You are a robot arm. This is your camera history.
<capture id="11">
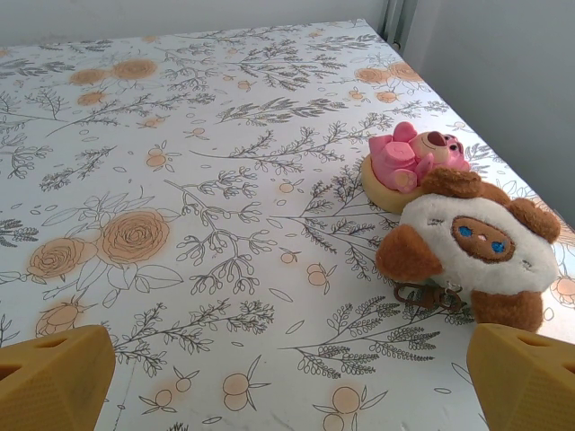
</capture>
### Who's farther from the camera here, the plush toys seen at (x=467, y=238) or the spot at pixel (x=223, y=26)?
spot at pixel (x=223, y=26)

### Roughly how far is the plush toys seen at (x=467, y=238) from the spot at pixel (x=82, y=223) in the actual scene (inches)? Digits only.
8.3

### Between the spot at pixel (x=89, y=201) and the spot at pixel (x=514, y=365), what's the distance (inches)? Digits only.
9.0

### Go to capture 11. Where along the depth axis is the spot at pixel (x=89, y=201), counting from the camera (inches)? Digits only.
8.6

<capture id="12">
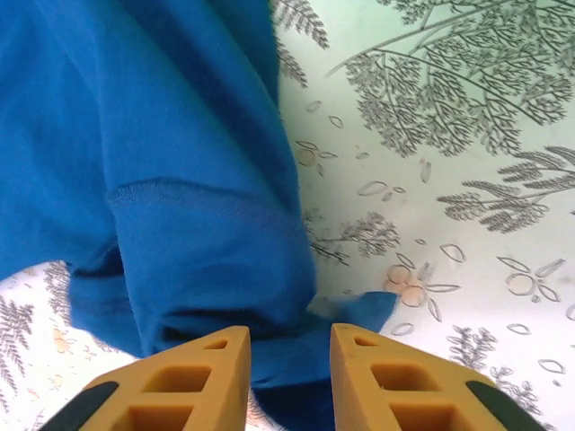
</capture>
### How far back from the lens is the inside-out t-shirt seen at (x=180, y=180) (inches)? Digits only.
4.6

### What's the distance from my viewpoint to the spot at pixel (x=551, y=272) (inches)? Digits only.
4.7

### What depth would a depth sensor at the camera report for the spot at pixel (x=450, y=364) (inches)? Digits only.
2.8

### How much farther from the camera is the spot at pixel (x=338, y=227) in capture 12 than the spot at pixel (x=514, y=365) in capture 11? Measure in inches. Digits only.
2.9

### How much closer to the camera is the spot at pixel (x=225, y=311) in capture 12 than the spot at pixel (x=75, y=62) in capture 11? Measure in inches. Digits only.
8.5

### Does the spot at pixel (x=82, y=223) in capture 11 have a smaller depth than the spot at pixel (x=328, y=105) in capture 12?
nope

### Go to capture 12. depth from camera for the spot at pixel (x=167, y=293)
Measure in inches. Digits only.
4.7

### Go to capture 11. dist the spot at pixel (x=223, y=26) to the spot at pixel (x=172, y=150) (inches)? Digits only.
9.8

